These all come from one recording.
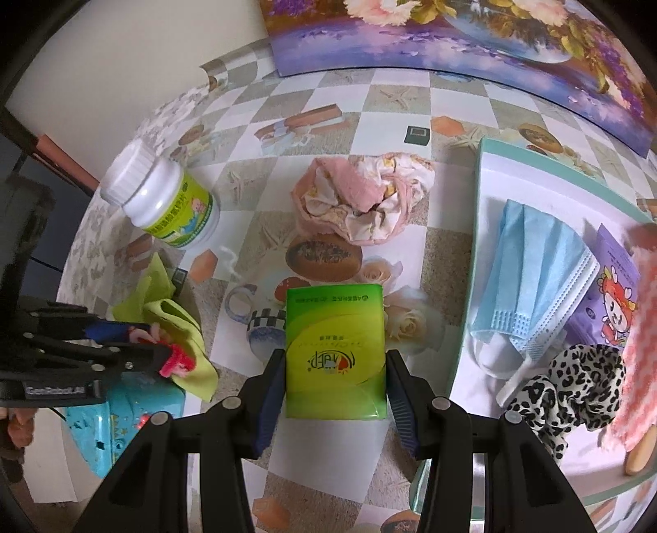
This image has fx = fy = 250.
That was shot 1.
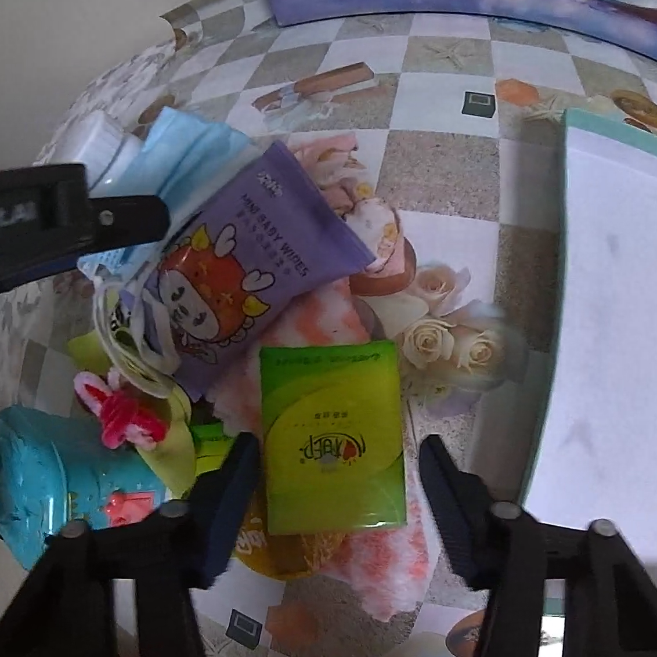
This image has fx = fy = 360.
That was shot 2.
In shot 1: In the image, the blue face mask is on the right.
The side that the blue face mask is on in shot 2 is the left.
